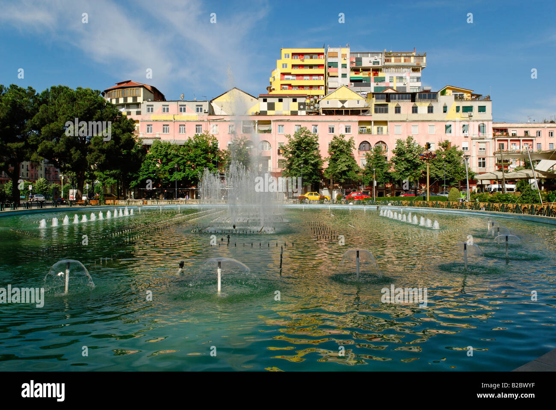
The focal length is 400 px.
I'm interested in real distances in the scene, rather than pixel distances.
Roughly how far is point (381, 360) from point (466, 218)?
25.7 meters

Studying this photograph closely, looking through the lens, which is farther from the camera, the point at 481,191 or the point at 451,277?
the point at 481,191

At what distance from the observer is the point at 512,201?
2998 centimetres

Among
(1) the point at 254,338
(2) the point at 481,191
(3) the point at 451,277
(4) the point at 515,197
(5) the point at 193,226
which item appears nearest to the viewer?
(1) the point at 254,338

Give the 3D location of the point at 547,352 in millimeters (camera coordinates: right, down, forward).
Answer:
(3253, 1791, 4809)

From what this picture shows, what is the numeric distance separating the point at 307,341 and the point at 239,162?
51804mm

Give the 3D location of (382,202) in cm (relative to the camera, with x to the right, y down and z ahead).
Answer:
(1172, -31, 4478)

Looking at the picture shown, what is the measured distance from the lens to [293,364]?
5.05 meters

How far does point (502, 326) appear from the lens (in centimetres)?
640

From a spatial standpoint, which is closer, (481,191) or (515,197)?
(515,197)

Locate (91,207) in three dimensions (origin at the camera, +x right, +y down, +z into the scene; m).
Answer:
(-19.07, 0.28, 40.75)

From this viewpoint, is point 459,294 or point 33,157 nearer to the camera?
point 459,294

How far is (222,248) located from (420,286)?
7.60m

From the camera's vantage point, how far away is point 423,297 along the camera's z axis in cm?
811

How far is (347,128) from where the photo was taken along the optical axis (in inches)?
2349

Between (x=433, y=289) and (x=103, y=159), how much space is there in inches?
1584

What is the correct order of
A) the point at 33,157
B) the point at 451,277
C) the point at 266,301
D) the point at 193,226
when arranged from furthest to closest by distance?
the point at 33,157 > the point at 193,226 > the point at 451,277 > the point at 266,301

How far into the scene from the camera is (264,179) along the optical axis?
50.6 metres

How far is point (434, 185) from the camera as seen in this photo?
59.0m

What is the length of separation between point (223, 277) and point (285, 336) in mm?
4176

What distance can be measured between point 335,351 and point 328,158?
175 feet

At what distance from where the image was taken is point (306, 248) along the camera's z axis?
1462 centimetres
